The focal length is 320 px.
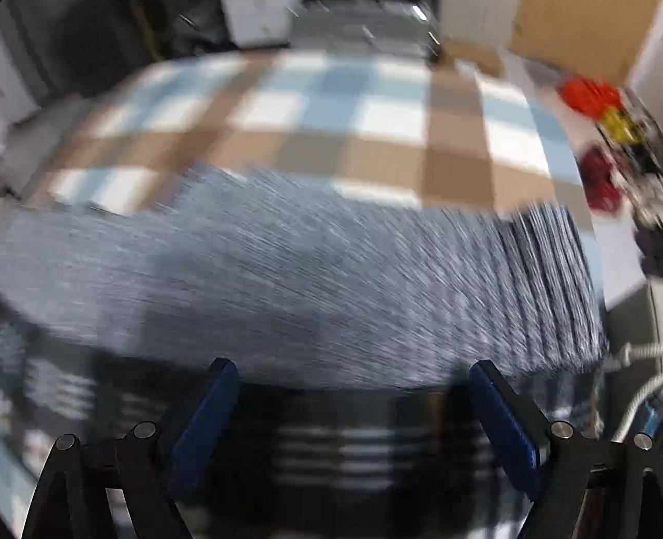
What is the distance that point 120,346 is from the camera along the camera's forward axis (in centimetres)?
15.3

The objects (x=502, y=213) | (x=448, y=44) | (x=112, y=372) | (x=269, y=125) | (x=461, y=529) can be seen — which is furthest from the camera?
(x=448, y=44)

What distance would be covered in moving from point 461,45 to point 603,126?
2.197 ft

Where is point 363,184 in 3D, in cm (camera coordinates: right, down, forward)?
(2.4, -6.6, 24.0)

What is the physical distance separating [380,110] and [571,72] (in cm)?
166.4

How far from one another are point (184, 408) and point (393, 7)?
1.026 metres

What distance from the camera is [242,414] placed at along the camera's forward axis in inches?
5.62

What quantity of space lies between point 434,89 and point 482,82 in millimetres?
80

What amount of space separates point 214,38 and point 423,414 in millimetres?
1600

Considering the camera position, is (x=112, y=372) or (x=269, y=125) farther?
(x=269, y=125)

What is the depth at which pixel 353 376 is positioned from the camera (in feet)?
0.460

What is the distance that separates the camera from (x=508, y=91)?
0.309 m

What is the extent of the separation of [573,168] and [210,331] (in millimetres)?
347

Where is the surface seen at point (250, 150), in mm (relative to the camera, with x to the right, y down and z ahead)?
(-74, -107, 269)

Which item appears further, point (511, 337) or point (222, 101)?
point (222, 101)

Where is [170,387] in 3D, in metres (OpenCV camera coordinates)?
(-0.088, 0.063, 0.149)

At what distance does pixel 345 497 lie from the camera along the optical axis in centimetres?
12.5

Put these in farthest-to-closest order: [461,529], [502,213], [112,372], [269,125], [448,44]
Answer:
[448,44] → [269,125] → [502,213] → [112,372] → [461,529]

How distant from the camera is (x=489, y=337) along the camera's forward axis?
5.53 inches

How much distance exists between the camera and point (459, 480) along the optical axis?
0.403 ft

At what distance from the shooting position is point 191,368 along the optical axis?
148 mm

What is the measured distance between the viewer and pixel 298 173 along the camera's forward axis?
0.250 metres

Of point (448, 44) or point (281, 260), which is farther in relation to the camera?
point (448, 44)
